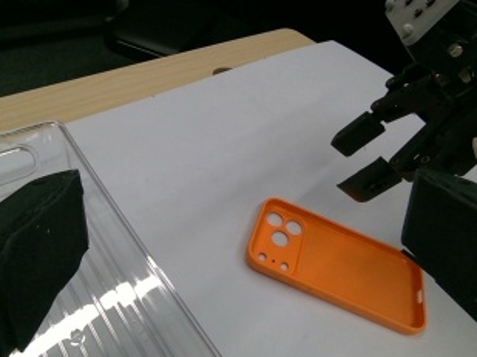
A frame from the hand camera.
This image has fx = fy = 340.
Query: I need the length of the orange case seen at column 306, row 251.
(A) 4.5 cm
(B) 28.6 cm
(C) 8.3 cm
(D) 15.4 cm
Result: (D) 15.4 cm
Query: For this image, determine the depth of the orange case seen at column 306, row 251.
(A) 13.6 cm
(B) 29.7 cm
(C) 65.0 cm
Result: (B) 29.7 cm
